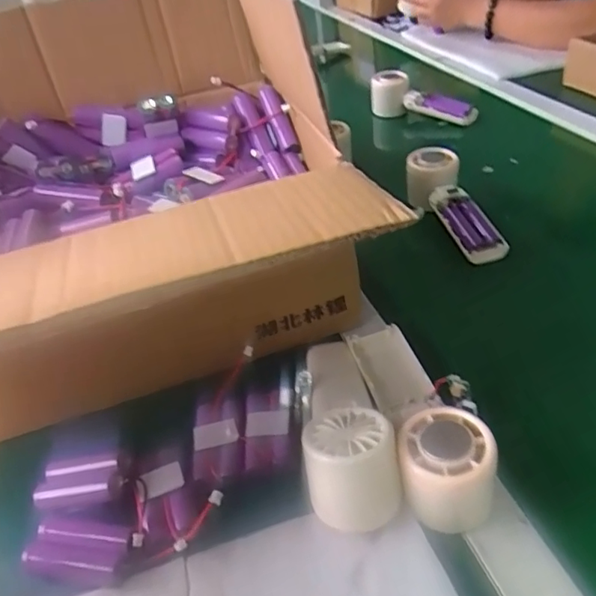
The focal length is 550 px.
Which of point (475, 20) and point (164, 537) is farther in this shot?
point (475, 20)

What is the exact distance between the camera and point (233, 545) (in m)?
0.335

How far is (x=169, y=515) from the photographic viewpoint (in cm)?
35.2

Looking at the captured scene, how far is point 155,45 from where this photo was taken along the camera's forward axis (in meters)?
0.637

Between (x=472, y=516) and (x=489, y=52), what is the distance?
3.092 feet

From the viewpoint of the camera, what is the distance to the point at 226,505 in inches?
13.94

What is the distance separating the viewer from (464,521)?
326 millimetres

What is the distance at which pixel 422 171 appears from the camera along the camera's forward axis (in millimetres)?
606

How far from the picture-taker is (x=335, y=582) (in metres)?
0.310

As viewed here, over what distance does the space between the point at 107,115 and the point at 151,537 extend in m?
0.378

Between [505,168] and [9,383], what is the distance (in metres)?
0.592

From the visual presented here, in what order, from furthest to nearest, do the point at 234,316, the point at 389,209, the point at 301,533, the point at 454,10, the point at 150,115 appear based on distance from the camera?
the point at 454,10
the point at 150,115
the point at 234,316
the point at 301,533
the point at 389,209

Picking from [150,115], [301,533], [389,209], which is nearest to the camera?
[389,209]

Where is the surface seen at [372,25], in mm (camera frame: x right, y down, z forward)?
(177, -647, 1293)

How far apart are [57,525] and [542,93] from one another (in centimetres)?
90.3

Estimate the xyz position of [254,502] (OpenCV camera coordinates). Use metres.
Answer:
(-0.028, 0.132, 0.353)

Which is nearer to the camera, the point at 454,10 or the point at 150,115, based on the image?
the point at 150,115

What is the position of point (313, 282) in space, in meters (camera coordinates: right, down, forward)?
(0.012, -0.012, 0.426)

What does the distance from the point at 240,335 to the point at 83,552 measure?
183 mm

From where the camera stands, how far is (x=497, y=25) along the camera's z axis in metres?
1.019

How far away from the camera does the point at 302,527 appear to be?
336 mm

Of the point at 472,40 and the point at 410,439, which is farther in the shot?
the point at 472,40

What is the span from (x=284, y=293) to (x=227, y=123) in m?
0.176
